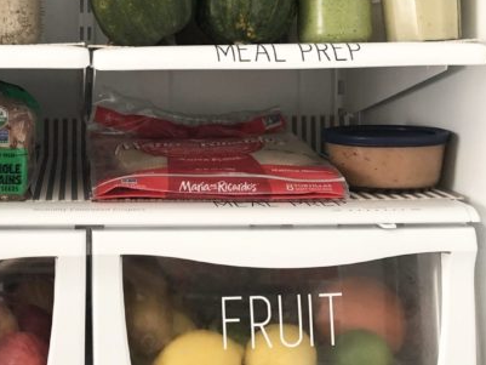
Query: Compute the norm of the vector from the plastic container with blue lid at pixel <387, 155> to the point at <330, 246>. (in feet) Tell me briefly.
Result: approx 0.5 feet
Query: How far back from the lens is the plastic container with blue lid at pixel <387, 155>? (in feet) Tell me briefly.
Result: 4.5 feet or so.
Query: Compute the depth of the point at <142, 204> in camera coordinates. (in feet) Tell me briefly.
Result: Roughly 4.4 feet.
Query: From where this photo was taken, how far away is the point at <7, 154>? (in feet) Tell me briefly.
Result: 4.4 feet from the camera.
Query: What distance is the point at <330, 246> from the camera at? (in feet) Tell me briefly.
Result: 4.2 feet.
